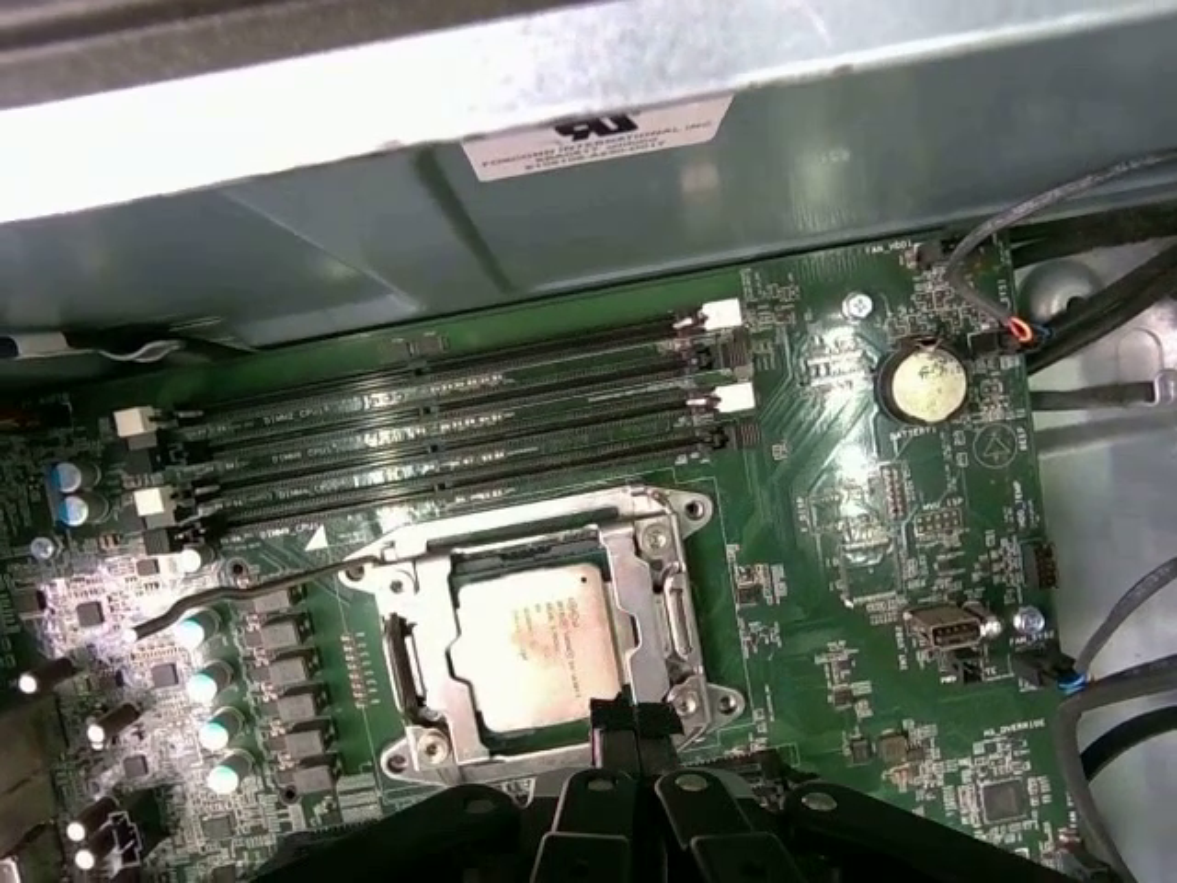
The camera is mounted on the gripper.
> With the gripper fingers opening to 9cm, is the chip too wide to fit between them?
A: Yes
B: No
B
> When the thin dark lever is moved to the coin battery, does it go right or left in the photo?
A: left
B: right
B
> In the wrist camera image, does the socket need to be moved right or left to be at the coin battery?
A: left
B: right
B
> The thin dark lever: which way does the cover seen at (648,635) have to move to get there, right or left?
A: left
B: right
A
